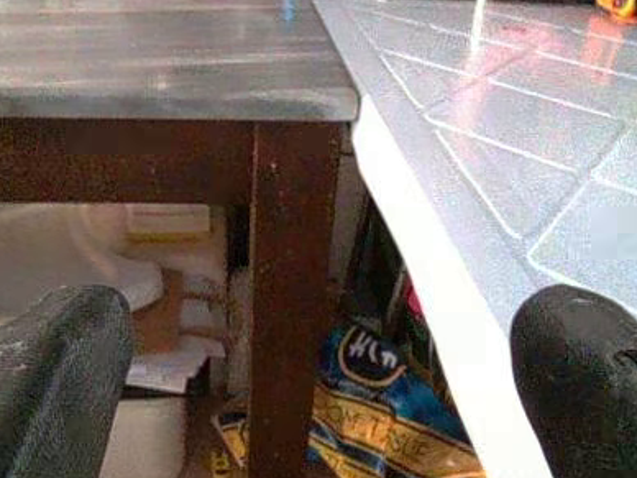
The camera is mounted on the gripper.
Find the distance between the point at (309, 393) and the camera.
roughly 61.9 centimetres

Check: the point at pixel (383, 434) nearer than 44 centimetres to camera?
no

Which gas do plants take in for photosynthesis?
Carbon dioxide

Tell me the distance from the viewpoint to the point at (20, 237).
roughly 99.3 centimetres

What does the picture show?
Two dark gripper fingers are in front of a grey-topped table with a brown leg, next to a surface with white lines, with bags and other clutter underneath.

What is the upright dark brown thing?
A table leg

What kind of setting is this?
A cluttered indoor space

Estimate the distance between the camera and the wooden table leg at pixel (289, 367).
roughly 59.5 centimetres

